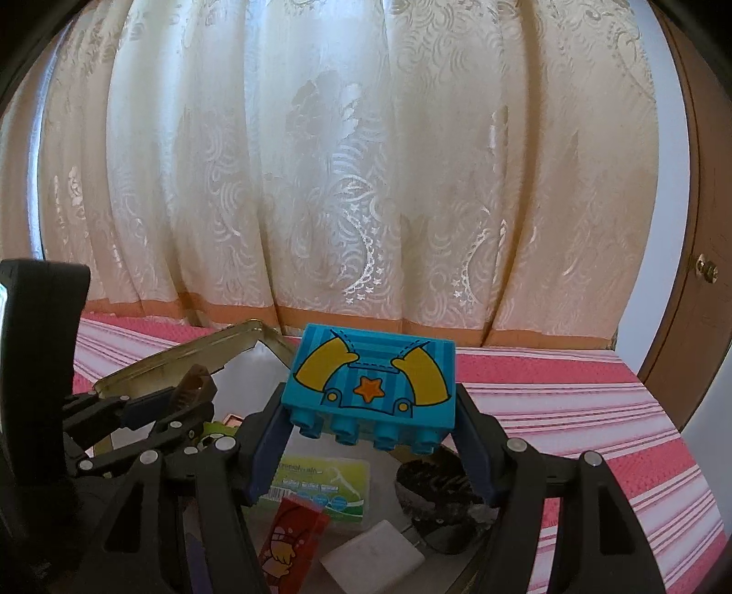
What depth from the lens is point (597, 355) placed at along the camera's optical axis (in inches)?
12.97

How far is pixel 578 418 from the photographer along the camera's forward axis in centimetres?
22.6

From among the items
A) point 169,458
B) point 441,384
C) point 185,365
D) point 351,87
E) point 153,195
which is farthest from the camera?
point 153,195

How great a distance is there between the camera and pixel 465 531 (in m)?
0.111

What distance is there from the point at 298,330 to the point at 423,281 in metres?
0.169

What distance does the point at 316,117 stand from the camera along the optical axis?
0.732 ft

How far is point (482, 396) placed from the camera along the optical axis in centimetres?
26.9

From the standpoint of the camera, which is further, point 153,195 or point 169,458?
point 153,195

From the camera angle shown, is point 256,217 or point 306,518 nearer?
point 306,518

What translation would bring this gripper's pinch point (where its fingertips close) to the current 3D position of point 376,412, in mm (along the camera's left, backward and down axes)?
(-2, 36, -3)

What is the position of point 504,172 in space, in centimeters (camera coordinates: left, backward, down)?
(-13.5, -23.1, -14.2)

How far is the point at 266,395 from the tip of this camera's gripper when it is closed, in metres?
0.153

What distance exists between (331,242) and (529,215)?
8.43 inches

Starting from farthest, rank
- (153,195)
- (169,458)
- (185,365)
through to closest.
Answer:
(153,195), (185,365), (169,458)

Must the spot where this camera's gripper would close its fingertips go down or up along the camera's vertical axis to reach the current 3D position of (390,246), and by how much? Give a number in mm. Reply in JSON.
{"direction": "up", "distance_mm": 107}

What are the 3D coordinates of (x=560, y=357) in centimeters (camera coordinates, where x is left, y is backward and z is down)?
(-27.0, -32.8, 6.1)

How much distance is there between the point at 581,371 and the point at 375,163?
364 millimetres

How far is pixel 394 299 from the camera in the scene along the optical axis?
32.0 cm

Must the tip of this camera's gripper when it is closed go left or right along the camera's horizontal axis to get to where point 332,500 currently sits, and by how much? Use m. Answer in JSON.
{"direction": "left", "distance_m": 0.022}

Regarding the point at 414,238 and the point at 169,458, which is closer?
the point at 169,458

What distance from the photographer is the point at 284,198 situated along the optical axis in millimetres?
281

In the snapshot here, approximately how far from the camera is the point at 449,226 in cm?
27.9

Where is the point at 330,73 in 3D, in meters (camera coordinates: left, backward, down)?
(0.037, -0.194, -0.231)

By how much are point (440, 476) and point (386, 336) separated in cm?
9.2

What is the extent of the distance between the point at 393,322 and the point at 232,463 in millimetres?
279

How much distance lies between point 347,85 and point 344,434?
0.913 ft

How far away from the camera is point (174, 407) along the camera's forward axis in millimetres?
145
